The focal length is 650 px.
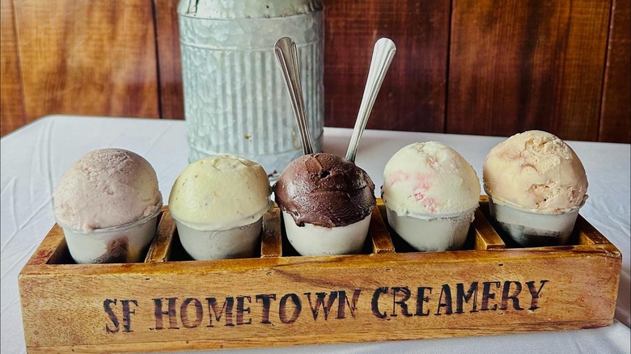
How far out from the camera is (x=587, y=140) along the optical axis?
142 cm

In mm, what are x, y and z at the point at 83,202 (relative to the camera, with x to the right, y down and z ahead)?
(-196, 22, 553)

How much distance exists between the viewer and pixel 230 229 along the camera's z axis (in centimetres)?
57

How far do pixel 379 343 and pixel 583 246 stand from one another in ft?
0.66

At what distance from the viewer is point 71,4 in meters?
1.42

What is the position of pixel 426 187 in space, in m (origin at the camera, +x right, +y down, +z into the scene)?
(0.10, 0.01, 0.57)

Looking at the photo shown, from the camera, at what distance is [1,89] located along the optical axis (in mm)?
1532

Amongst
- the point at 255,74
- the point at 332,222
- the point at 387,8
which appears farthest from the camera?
the point at 387,8

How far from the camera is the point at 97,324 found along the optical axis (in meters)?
0.55

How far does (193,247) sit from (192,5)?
426 millimetres

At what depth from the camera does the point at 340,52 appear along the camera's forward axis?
137 centimetres

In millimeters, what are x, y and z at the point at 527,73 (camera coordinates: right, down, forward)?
(441, -217, 1361)

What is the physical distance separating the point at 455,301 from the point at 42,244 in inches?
14.7

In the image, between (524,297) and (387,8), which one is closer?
(524,297)

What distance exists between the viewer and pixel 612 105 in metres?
1.39

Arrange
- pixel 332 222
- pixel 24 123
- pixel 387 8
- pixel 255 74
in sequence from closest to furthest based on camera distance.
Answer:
1. pixel 332 222
2. pixel 255 74
3. pixel 387 8
4. pixel 24 123

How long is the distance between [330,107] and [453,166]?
0.86 m

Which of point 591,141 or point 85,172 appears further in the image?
point 591,141

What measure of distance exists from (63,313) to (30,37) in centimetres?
110

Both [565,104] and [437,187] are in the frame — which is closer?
[437,187]

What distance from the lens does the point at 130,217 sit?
1.85 feet

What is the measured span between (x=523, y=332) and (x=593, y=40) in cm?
93

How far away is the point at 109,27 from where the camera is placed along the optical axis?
4.66ft
